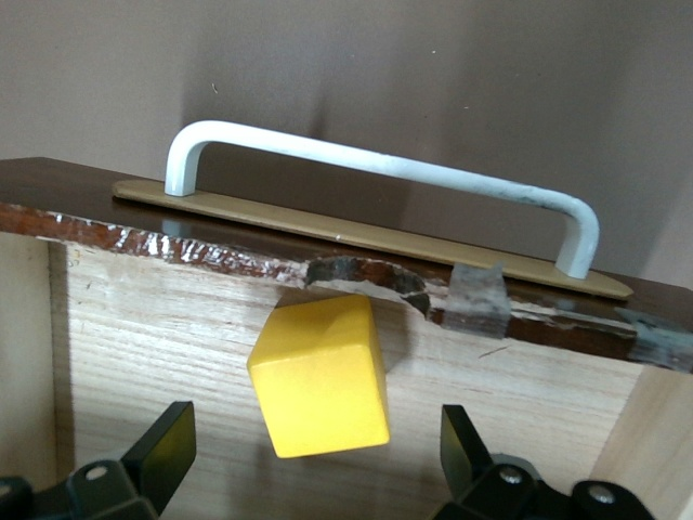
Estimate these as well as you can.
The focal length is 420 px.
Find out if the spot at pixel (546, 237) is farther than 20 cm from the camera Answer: Yes
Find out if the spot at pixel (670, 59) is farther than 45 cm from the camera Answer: No
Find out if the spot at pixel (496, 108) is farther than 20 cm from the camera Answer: Yes
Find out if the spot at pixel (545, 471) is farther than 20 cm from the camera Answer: Yes
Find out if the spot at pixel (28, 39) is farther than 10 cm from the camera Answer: Yes
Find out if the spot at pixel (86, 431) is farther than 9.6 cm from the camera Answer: Yes
